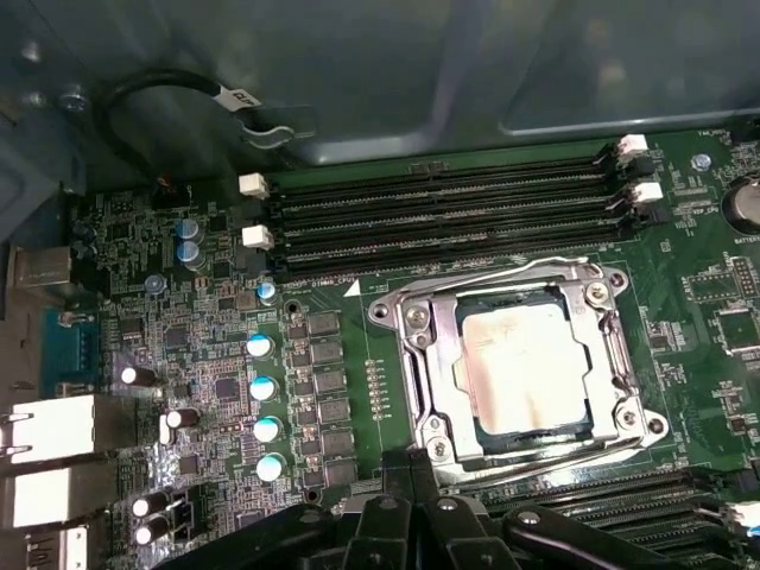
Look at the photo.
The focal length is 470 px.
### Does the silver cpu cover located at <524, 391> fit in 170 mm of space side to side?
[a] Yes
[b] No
[a] Yes

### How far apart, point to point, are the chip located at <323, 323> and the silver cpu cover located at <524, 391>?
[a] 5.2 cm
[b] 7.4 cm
[b] 7.4 cm

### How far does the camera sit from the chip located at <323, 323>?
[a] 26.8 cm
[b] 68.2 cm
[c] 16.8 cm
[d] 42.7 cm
[c] 16.8 cm

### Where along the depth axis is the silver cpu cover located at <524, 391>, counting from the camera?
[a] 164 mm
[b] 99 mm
[a] 164 mm

